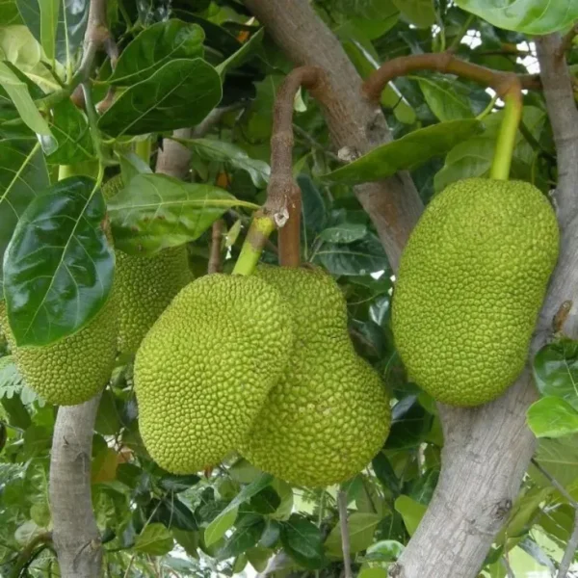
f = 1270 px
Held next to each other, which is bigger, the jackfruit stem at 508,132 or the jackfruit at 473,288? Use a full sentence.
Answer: Of the jackfruit stem at 508,132 and the jackfruit at 473,288, the object with the longer maximum extent is the jackfruit.
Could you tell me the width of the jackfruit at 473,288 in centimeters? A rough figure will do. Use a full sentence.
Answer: The width across the jackfruit at 473,288 works out to 18 centimeters.
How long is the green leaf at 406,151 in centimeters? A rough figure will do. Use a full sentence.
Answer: From one end to the other, the green leaf at 406,151 is roughly 21 centimeters.
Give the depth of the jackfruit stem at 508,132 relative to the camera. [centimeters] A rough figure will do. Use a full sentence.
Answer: The depth at the jackfruit stem at 508,132 is 164 centimeters.
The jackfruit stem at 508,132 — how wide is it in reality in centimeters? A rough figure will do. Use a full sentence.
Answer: A gripper closing on the jackfruit stem at 508,132 needs an opening of about 2 centimeters.
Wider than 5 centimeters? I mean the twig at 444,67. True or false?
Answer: False.
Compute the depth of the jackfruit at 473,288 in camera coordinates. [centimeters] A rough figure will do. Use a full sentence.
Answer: The jackfruit at 473,288 sits 155 centimeters from the camera.
